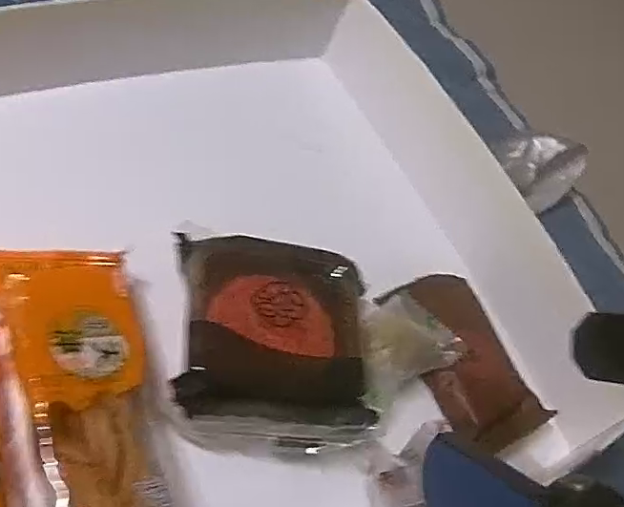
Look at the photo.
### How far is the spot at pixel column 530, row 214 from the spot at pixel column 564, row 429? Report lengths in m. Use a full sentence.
Between the spot at pixel column 530, row 214 and the spot at pixel column 564, row 429, the distance is 0.103 m.

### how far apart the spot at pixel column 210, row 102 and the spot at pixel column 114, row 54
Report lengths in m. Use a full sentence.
The distance separating the spot at pixel column 210, row 102 and the spot at pixel column 114, row 54 is roughly 0.056 m.

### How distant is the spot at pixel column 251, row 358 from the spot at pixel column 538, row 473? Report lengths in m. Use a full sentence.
The direct distance between the spot at pixel column 538, row 473 and the spot at pixel column 251, row 358 works out to 0.153 m.

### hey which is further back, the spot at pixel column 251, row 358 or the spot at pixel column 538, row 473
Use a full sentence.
Between the spot at pixel column 251, row 358 and the spot at pixel column 538, row 473, the one lying at greater depth is the spot at pixel column 538, row 473.

